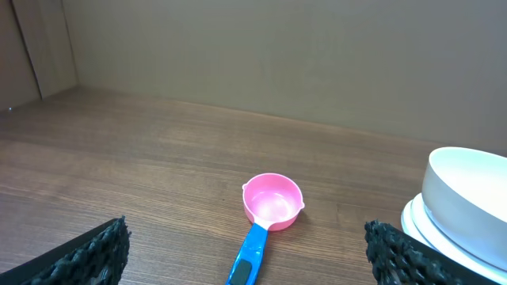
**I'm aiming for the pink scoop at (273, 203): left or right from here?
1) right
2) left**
1

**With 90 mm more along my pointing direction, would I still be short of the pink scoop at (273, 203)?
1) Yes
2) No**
1

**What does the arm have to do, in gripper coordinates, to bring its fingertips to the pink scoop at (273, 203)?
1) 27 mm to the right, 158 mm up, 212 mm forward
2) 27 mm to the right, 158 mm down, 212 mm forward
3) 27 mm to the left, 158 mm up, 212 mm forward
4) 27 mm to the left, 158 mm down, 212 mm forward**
2

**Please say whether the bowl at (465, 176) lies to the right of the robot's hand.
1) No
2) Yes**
2

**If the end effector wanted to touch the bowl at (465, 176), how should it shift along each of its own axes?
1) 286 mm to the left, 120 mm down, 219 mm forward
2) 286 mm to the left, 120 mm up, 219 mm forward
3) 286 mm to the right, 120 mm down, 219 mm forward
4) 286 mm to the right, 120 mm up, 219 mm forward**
3

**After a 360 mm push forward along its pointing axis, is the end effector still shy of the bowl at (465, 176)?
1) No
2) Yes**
1

